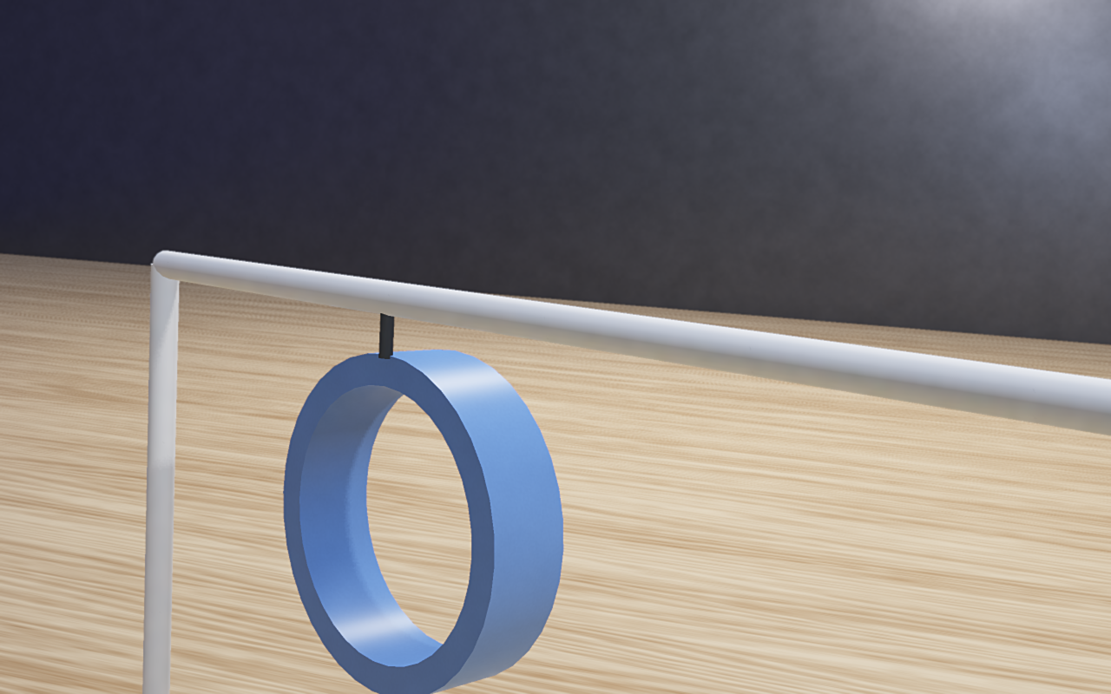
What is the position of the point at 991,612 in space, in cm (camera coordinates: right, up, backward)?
(28.9, -17.6, -86.1)

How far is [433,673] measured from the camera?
0.337m

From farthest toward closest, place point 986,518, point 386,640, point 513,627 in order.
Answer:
point 986,518 > point 386,640 > point 513,627

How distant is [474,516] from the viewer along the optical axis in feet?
1.060

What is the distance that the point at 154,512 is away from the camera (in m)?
0.434

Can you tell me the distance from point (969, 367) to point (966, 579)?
2.510ft

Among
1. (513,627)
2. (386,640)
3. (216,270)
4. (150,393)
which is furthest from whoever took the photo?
(150,393)

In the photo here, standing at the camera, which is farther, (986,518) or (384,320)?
(986,518)

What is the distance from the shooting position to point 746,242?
10.351 ft

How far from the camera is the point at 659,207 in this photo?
3220 mm

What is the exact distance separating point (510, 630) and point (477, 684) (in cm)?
36.9

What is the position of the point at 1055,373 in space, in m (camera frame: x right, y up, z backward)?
(0.083, -0.004, -0.216)

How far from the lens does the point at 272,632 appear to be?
745 millimetres

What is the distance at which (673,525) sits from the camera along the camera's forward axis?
1048 mm

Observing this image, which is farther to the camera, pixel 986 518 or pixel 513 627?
pixel 986 518

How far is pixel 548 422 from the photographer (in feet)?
4.918

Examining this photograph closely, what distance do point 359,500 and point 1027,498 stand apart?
3.208 ft

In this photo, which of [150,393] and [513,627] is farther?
[150,393]

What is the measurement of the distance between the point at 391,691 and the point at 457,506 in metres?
0.723

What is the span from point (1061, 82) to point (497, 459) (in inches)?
113.02

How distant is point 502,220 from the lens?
3.361 m

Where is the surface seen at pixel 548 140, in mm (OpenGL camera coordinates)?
(-19, 525, -3301)

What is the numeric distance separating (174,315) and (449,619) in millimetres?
402
